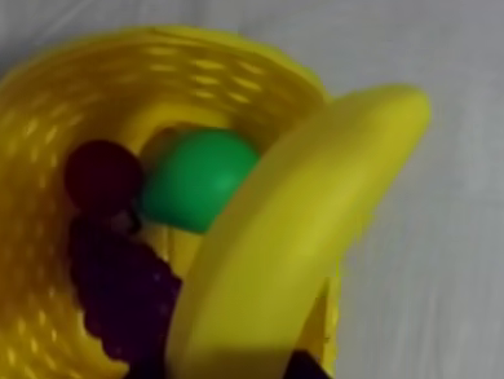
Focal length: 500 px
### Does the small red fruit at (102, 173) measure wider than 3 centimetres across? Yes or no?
yes

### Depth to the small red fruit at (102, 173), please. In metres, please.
~0.300 metres

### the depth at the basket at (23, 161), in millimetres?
~280 millimetres

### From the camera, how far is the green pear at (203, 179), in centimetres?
~28.8 centimetres

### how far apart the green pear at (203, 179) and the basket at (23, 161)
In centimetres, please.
~10.7 centimetres

